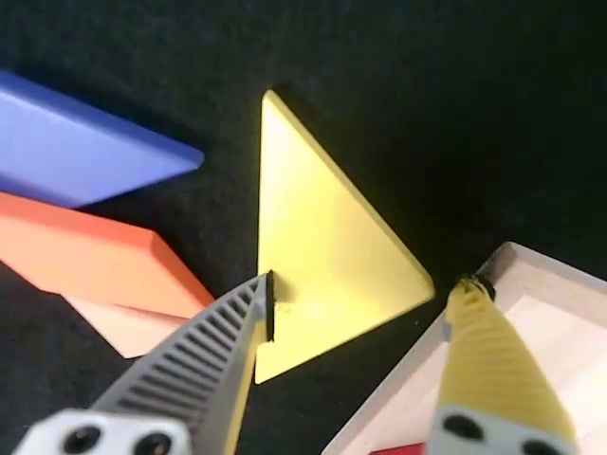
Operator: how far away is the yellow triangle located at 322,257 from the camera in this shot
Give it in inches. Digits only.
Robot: 4.5
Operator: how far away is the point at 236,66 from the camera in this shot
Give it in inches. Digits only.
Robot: 3.8
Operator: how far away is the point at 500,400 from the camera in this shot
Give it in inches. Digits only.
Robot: 3.2
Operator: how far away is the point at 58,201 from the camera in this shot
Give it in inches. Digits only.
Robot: 4.2
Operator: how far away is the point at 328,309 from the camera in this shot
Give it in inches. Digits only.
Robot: 5.0
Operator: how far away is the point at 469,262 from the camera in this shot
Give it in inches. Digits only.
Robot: 4.8
